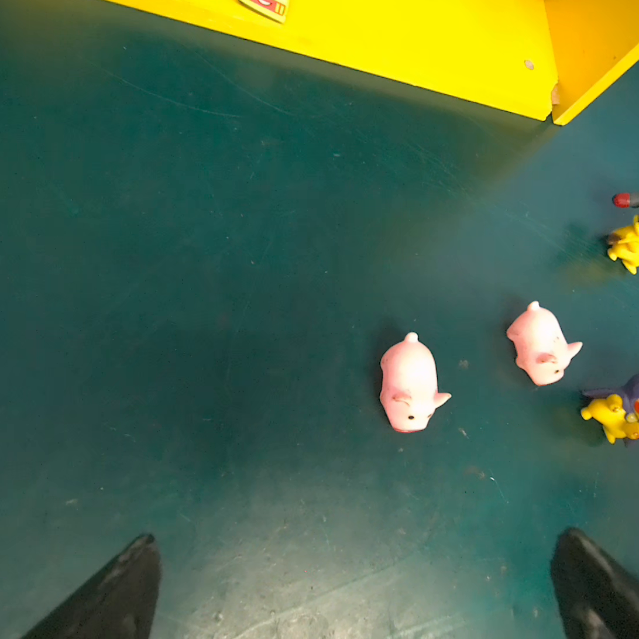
lateral correction for the pig	Right.
distance from camera to the pig	21 cm.
